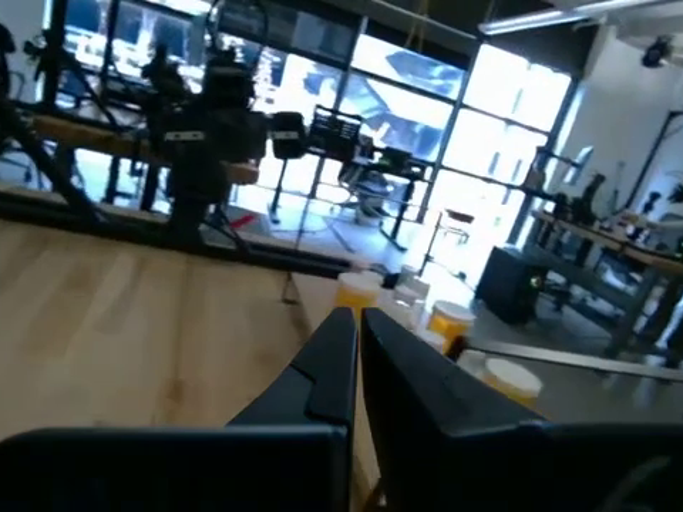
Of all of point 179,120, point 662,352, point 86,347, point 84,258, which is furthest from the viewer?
point 662,352

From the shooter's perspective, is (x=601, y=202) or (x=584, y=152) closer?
(x=601, y=202)

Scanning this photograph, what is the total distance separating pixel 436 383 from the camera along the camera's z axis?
0.070m

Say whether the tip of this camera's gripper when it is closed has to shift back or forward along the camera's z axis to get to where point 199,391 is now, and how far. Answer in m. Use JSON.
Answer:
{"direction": "forward", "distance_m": 0.316}

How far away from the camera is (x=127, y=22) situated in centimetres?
337.6

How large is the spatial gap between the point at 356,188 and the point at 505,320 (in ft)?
6.132

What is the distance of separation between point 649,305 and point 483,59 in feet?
9.031

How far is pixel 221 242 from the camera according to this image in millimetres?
771

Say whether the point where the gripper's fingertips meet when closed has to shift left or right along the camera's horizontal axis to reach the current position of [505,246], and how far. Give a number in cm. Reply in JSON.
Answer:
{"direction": "right", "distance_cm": 137.8}

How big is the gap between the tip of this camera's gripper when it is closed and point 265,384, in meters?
0.383

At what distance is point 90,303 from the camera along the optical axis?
51.4 cm

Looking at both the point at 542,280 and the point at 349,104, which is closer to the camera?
the point at 542,280

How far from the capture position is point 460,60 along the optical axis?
15.240ft

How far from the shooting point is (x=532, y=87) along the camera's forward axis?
467.2 cm

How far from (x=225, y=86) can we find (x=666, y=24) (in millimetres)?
4929

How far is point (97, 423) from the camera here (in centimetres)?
35.1

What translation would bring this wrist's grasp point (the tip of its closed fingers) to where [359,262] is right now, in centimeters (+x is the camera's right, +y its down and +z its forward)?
(2.7, -0.6, 78.4)

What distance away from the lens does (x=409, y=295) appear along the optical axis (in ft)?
1.883

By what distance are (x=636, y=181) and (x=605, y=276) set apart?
1.180 metres

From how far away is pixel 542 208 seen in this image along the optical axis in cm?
417.8

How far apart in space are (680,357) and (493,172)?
7.590 ft

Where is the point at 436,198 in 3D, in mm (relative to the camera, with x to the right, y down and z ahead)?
(971, -594, 4826)

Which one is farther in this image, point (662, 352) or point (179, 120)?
point (662, 352)

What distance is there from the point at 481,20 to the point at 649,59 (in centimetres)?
154.0

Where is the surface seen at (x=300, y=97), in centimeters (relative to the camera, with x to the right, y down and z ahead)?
(-39.8, -154.1, 448.0)

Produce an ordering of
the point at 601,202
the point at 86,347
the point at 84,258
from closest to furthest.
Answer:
1. the point at 86,347
2. the point at 84,258
3. the point at 601,202

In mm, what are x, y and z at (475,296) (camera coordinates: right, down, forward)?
(1135, 344, 3970)
